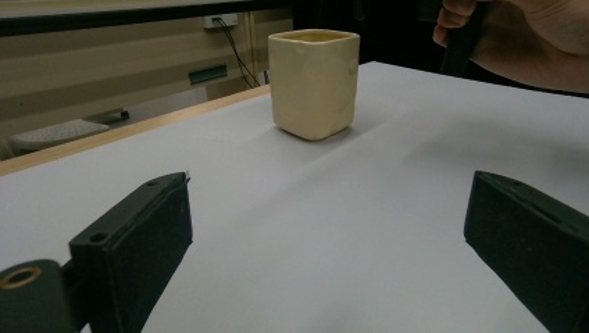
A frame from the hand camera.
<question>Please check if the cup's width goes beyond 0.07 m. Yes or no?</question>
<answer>Yes</answer>
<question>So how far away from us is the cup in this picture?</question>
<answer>Approximately 0.291 m</answer>
